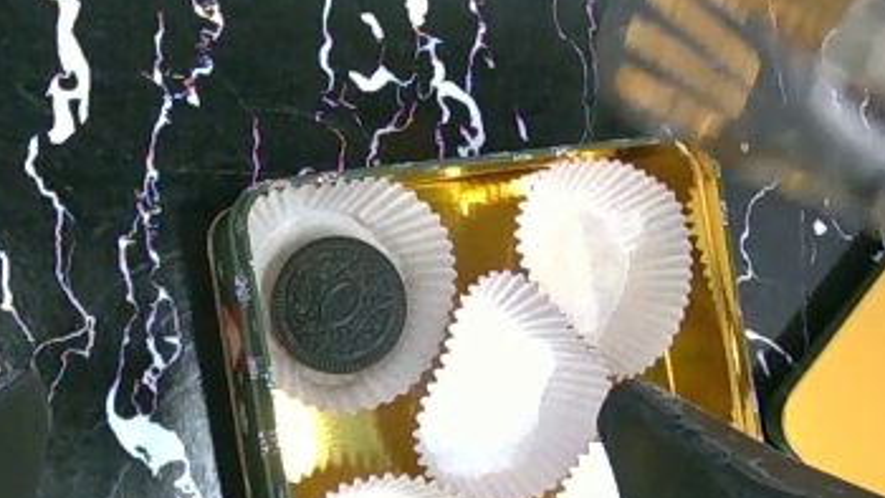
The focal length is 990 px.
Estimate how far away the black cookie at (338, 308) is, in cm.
32.8
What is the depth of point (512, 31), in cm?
38.0
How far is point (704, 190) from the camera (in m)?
0.350
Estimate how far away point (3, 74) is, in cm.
32.4
